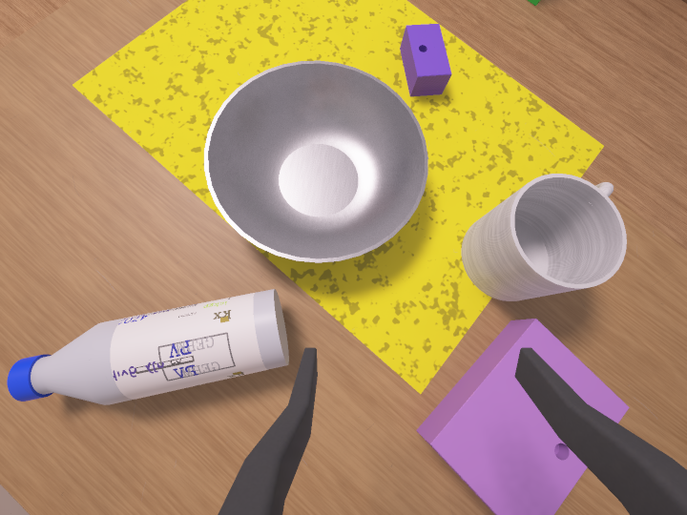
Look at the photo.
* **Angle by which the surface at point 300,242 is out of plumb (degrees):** 46 deg
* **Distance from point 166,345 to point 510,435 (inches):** 10.0 inches
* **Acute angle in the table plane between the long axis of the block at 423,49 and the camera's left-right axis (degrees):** 82 deg
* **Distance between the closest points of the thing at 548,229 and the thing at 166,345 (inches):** 6.7 inches
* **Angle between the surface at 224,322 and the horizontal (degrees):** 17 deg
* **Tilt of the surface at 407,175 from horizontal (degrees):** 56 deg
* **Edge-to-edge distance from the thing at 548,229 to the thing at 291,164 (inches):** 2.3 inches
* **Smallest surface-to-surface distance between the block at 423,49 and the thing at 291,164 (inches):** 2.0 inches
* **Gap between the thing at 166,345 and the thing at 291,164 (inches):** 1.0 inches
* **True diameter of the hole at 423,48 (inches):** 0.3 inches
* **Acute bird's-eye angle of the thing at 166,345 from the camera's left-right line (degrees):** 12 deg
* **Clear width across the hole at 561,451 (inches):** 0.4 inches
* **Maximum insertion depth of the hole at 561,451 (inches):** 0.4 inches
